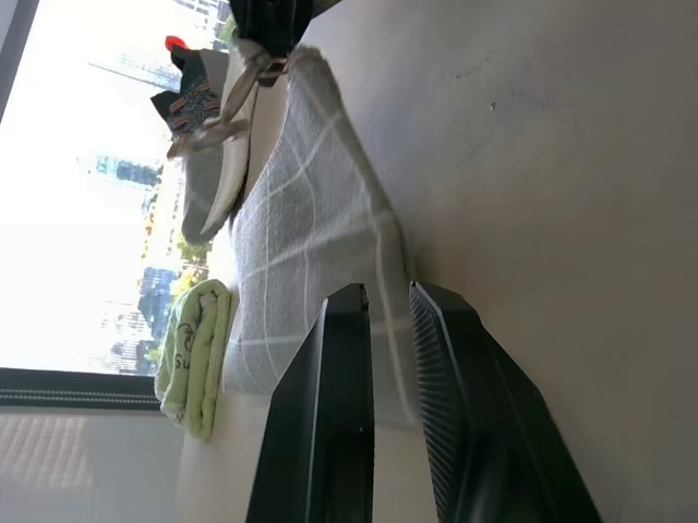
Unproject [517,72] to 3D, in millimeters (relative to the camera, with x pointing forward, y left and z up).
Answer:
(114, -45, 52)

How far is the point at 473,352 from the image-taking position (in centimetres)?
7.2

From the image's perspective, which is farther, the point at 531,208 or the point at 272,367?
the point at 272,367

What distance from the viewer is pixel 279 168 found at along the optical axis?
7.89 inches

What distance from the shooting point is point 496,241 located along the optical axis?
10.7 centimetres

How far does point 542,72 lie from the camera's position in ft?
0.346

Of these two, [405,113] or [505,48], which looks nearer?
[505,48]

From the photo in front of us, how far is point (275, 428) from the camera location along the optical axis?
6.3 centimetres

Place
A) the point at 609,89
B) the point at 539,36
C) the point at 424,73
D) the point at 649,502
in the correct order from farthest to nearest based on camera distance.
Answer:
the point at 424,73 → the point at 539,36 → the point at 609,89 → the point at 649,502

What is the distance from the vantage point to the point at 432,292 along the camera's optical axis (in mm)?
97

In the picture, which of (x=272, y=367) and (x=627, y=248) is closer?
(x=627, y=248)

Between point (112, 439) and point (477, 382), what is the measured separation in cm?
71.2

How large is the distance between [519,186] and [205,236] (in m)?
0.372

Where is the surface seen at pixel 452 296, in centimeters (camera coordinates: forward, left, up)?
(9.5, -2.3, -0.7)

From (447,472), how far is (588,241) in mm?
52

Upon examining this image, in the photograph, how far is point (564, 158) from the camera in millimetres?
94

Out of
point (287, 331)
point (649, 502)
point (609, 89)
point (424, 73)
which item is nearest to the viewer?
point (649, 502)

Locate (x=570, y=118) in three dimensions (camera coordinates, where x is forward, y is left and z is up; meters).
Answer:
(0.094, -0.049, 0.033)

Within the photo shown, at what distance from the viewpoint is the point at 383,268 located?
5.22 inches

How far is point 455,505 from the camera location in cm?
6.4

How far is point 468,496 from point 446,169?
9.5 cm

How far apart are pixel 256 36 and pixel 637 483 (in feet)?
0.562

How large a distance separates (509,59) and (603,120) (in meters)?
0.042
